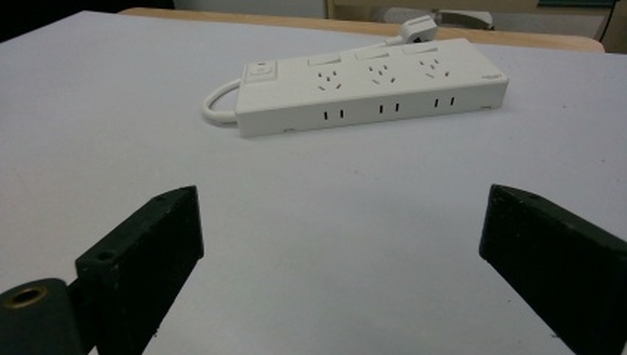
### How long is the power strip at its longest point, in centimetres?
Taking its longest dimension, the power strip measures about 21.1 centimetres.

